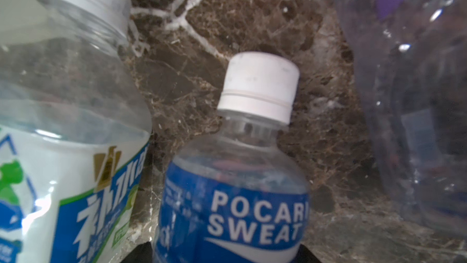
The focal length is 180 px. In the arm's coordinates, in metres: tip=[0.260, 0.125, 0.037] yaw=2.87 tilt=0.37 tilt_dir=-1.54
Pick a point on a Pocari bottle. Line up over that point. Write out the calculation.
Pocari bottle: pixel (208, 236)
Spot straight below the gripper: (221, 226)
Offset right in the picture ≈ 0.000 m
Offset up in the picture ≈ 0.025 m (measured in the arm's xy plane; from this camera angle, the point appears below the landing spot)
Picture right, in the arm's axes = (cos(yaw), sin(yaw)) = (cos(2.87), sin(2.87)) = (-0.963, 0.268)
Picture up, in the arm's axes = (-sin(yaw), cos(yaw)) = (-0.268, -0.963)
Move = offset right × picture right + offset up × picture up = 0.000 × (-0.963, 0.268) + 0.025 × (-0.268, -0.963) = (-0.007, -0.024) m
Goal = tip + move = (0.260, 0.125) + (-0.007, -0.024) = (0.253, 0.101) m
Distance to move = √((-0.007)² + (-0.024)²) = 0.025 m
Lined up to begin with (within 0.02 m)? 0.025 ≥ 0.02, so no
